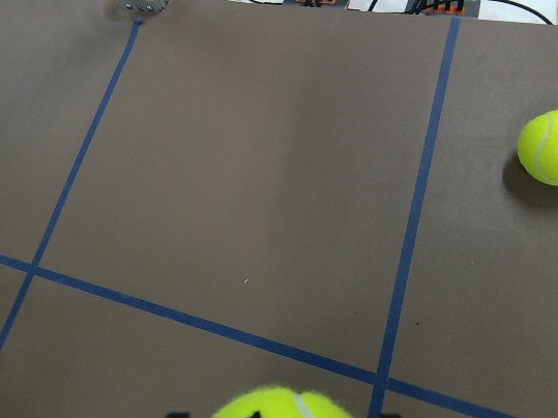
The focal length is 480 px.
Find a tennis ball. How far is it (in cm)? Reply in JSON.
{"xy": [547, 136], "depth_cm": 41.2}
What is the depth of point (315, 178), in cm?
51.1
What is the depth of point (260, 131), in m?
0.549
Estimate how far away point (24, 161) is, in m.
0.616
